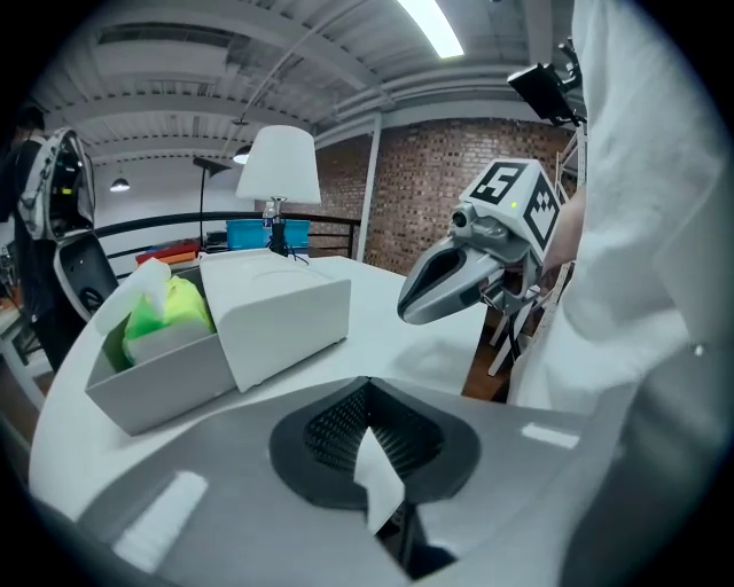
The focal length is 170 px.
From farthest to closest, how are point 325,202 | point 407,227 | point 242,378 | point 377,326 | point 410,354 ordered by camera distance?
point 325,202 → point 407,227 → point 377,326 → point 410,354 → point 242,378

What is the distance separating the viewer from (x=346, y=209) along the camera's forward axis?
2.669m

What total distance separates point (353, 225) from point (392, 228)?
0.609 m

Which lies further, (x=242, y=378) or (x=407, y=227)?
(x=407, y=227)

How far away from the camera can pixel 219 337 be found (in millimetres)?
108

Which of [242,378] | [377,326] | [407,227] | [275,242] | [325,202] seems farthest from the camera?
[325,202]

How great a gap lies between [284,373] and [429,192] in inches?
89.95

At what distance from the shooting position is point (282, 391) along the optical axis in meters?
0.141

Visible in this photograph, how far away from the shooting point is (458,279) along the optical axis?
0.145m

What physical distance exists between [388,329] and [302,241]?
0.791m

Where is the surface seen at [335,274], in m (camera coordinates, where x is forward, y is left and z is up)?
(0.505, 0.091, 0.056)

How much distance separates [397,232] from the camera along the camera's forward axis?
2227 millimetres

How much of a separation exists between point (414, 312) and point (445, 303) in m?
0.030

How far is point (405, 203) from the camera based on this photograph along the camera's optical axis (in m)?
2.057

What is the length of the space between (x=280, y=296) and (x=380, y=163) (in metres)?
2.725

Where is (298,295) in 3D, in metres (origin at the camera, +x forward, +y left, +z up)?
(0.157, 0.064, -0.002)

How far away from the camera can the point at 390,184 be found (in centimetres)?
210.8

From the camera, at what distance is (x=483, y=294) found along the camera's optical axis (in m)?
0.149

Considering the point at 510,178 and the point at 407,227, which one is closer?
the point at 510,178

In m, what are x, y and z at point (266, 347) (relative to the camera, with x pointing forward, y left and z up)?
(0.141, 0.091, -0.050)

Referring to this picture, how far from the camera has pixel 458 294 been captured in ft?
0.466

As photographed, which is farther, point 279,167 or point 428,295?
point 279,167
